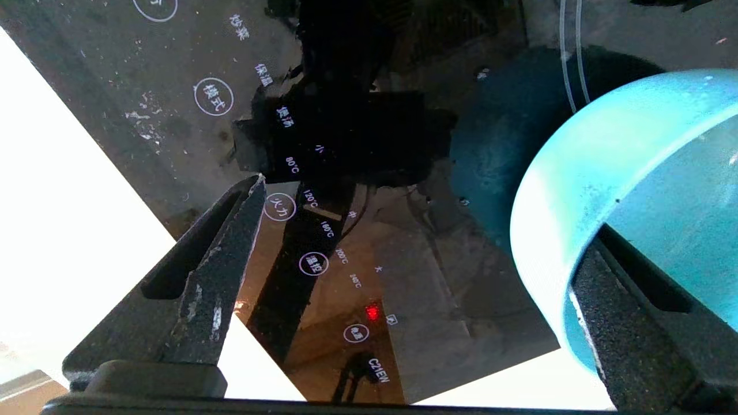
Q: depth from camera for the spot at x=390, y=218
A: Estimated at 6.1 in.
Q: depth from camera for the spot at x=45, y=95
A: Estimated at 4.5 in.
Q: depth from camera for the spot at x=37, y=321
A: Estimated at 5.9 in.
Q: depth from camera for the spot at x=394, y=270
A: Estimated at 6.6 in.
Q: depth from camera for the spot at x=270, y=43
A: Estimated at 4.7 in.
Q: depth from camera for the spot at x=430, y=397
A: Estimated at 8.4 in.
